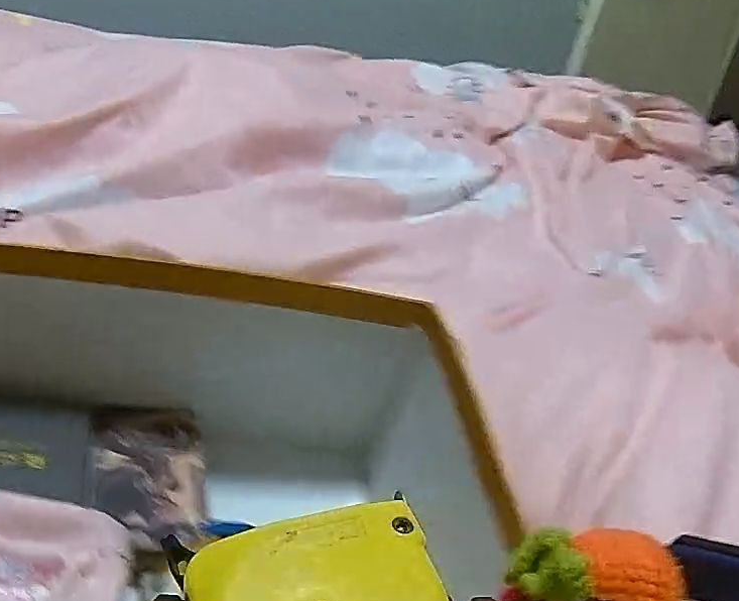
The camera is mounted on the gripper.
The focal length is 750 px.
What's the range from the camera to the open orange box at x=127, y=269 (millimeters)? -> About 330 mm
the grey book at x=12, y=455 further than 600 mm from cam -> No
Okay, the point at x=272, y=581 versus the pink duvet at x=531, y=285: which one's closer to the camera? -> The point at x=272, y=581
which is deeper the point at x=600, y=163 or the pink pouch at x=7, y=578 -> The point at x=600, y=163
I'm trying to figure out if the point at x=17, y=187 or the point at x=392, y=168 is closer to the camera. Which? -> The point at x=17, y=187
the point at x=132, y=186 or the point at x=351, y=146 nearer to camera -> The point at x=132, y=186
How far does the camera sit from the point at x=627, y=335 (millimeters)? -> About 474 mm
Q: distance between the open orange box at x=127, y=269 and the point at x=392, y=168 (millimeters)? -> About 475 mm
